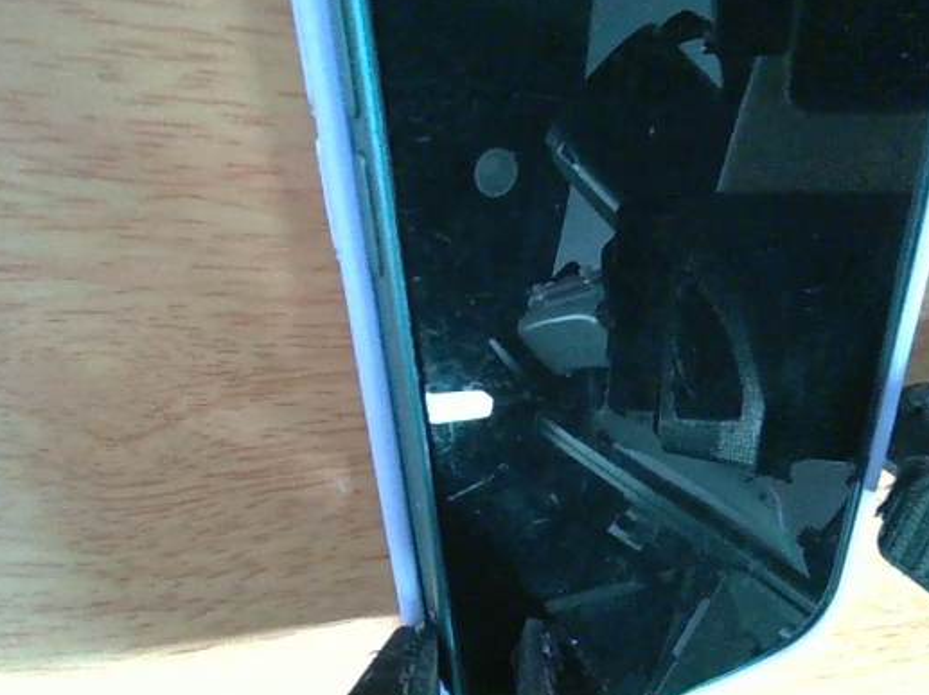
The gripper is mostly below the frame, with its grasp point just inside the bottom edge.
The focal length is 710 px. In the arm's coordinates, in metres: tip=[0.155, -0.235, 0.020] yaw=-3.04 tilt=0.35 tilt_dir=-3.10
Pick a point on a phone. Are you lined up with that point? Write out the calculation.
Phone: pixel (637, 218)
Spot straight below the gripper: (476, 659)
Error right in the image ≈ 0.019 m
Error up in the image ≈ 0.057 m
Image right, in the arm's axes = (cos(yaw), sin(yaw)) = (cos(-3.04), sin(-3.04)) = (-0.995, -0.101)
Image up, in the arm's axes = (-sin(yaw), cos(yaw)) = (0.101, -0.995)
Move = error right × image right + error up × image up = 0.019 × (-0.995, -0.101) + 0.057 × (0.101, -0.995) = (-0.013, -0.059) m
Target = tip + move = (0.155, -0.235) + (-0.013, -0.059) = (0.142, -0.294) m
Distance to move = √((-0.013)² + (-0.059)²) = 0.060 m
Lined up (within 0.02 m)? 0.060 ≥ 0.02, so no
